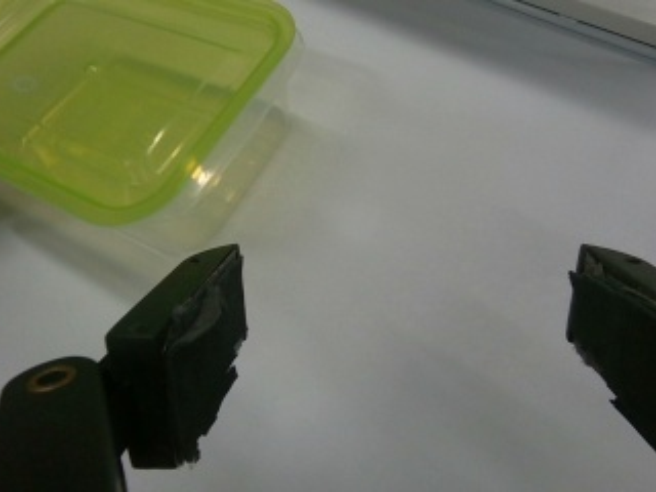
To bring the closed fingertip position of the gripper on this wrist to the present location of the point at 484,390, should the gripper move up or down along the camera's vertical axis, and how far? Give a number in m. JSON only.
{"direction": "down", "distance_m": 0.044}

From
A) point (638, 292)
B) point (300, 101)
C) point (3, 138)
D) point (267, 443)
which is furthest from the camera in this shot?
point (300, 101)

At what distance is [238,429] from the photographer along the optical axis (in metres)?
0.162

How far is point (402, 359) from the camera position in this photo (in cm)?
16.2

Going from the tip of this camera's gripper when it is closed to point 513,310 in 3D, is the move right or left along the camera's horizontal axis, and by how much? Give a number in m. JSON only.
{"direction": "right", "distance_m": 0.051}

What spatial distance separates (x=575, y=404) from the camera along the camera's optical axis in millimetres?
144

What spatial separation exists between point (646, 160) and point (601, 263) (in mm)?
130

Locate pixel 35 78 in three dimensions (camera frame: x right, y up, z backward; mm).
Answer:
(-126, 73, -205)

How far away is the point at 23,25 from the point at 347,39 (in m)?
0.152

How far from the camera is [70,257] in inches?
8.17

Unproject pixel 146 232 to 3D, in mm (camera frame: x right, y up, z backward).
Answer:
(-80, 6, -206)

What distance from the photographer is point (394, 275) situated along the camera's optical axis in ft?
0.578

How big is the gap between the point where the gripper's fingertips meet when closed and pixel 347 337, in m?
0.066

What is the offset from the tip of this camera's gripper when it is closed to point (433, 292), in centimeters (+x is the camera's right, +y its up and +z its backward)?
(2.2, -1.2, -5.9)

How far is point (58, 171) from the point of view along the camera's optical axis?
179 millimetres

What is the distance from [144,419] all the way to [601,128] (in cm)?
20.7

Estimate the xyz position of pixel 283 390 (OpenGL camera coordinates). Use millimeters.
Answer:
(-16, -53, -165)

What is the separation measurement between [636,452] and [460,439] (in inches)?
2.22

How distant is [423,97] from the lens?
0.213m

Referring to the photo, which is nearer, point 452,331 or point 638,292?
point 638,292

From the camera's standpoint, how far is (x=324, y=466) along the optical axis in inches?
5.96

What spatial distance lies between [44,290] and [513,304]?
0.643 ft

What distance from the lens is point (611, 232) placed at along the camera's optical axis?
0.168m

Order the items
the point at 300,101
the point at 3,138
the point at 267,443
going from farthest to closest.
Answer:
the point at 300,101, the point at 3,138, the point at 267,443

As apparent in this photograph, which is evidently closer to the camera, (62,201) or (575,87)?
(62,201)

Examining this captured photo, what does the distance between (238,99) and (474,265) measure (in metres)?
0.109

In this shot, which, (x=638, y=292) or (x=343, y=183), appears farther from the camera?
(x=343, y=183)
